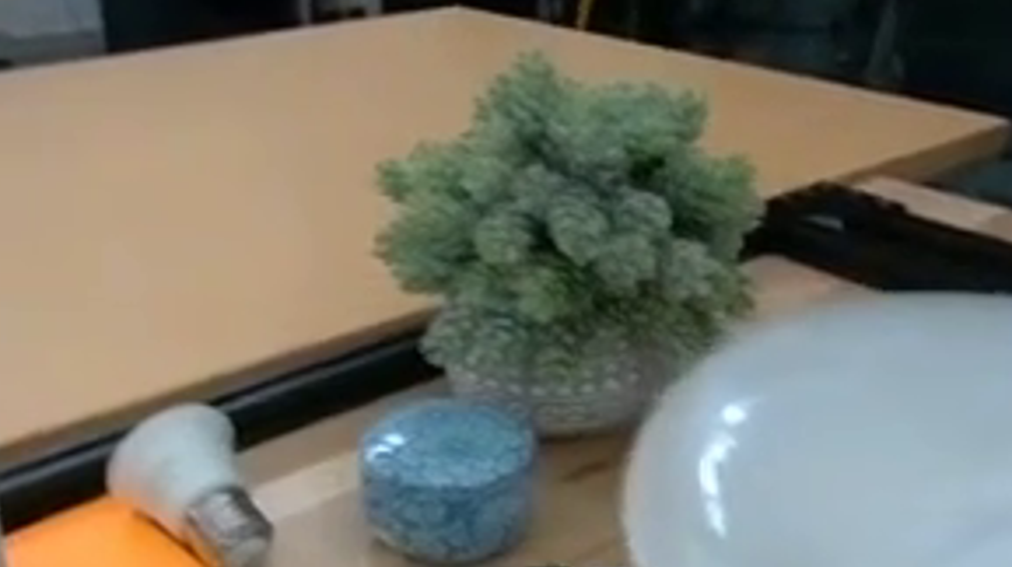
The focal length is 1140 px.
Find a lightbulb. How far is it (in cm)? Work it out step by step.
Position in the image: (173, 467)
Edges: (134, 428), (271, 532)
Size in pixels = √((271 - 134)² + (532 - 428)²) = 172 px
Actual size ≈ 6.1 cm
Distance from the camera = focal length · actual size / size in pixels = 1140 · 6.1 / 172 = 40.4 cm
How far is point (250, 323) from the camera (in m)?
0.583
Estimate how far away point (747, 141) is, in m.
0.869
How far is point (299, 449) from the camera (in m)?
0.469
